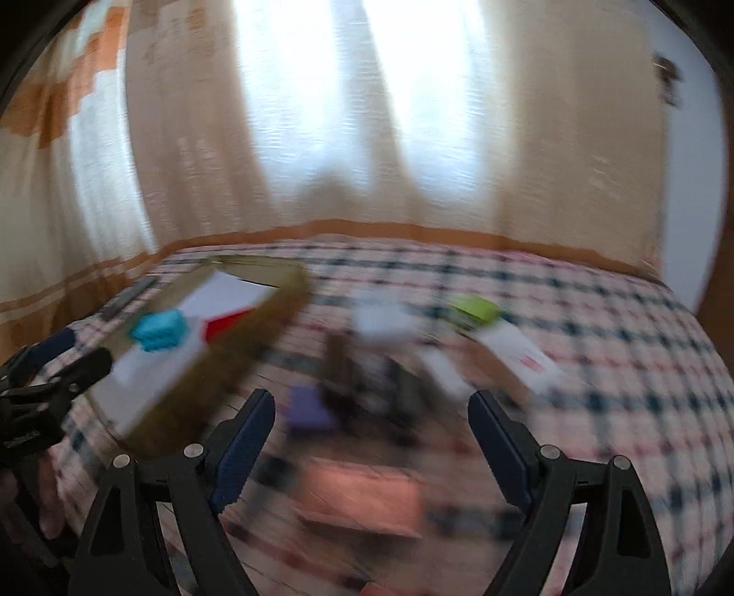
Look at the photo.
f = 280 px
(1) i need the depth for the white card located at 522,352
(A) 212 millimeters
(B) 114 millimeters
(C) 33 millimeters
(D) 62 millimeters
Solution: (A) 212 millimeters
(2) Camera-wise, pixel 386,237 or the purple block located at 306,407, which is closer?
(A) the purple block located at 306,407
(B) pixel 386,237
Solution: (A) the purple block located at 306,407
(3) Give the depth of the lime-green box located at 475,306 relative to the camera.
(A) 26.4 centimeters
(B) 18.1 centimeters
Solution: (A) 26.4 centimeters
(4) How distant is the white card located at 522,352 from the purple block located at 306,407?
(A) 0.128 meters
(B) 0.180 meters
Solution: (B) 0.180 meters
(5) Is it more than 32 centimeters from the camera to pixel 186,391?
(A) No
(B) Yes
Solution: (A) No
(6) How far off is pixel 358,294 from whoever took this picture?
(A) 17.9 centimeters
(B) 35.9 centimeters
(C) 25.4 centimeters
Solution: (B) 35.9 centimeters
